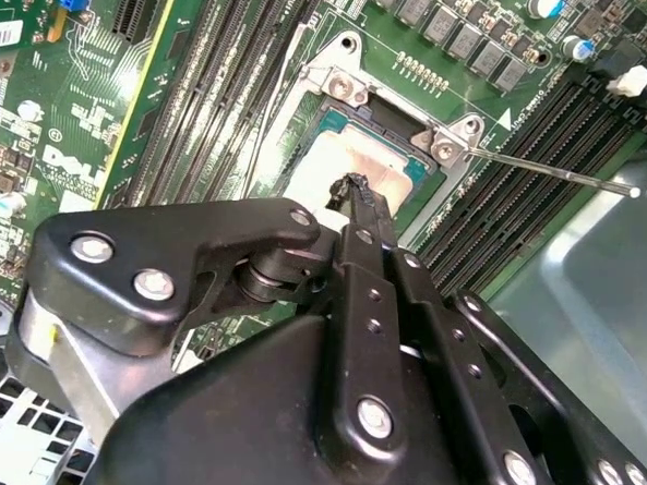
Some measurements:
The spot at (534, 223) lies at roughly 18.3 centimetres from the camera.
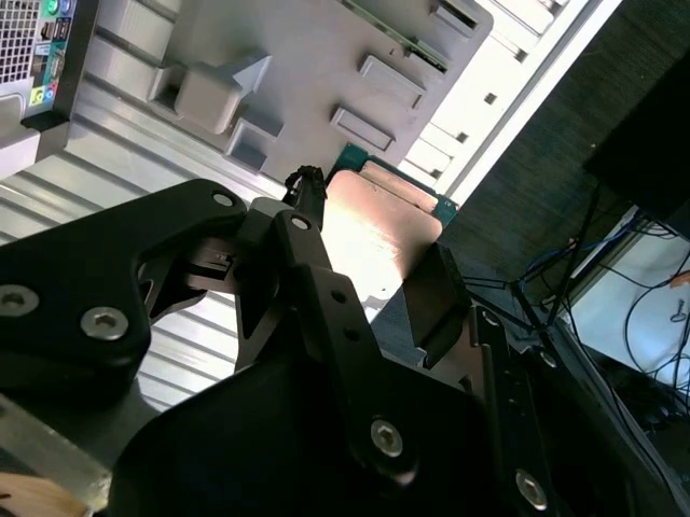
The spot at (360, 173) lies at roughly 14.2 centimetres from the camera.
